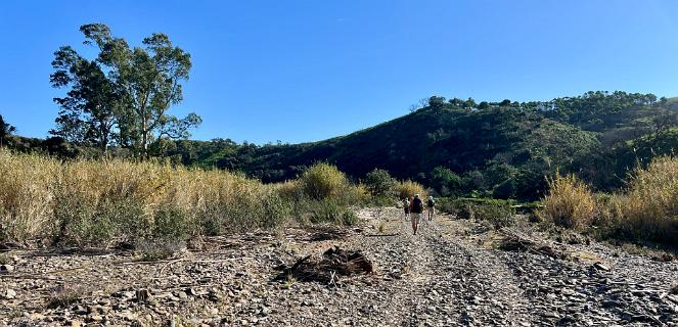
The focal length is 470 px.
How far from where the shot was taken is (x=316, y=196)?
21438mm

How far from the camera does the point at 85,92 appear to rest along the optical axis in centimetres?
2952

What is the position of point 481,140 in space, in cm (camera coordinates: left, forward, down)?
(-2166, 7156, -351)

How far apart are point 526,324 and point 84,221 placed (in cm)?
652

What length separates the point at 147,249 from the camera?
7.07 metres

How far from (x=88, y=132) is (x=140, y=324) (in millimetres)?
29750

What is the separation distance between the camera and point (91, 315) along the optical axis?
4.23 metres

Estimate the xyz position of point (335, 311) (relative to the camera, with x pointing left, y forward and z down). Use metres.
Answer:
(0.03, 5.26, 1.66)

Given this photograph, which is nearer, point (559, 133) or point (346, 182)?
point (346, 182)

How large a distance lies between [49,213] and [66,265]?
1.99 metres

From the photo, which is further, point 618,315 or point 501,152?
point 501,152

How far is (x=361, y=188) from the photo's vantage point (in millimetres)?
31406

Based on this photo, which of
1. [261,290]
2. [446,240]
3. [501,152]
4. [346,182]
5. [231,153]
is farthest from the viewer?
[231,153]

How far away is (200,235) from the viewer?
31.2 feet

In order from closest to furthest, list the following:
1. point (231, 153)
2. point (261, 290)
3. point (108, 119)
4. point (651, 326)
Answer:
point (651, 326)
point (261, 290)
point (108, 119)
point (231, 153)

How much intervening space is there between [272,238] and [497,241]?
605 cm

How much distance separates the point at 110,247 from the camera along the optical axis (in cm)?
758

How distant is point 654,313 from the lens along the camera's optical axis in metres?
5.00

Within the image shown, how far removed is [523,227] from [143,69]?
26.1 m

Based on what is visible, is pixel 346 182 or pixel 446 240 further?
pixel 346 182

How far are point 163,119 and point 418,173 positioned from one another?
39.7 m

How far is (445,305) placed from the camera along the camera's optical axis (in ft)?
18.5

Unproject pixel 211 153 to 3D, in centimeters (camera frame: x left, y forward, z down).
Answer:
(2107, 7738, -160)
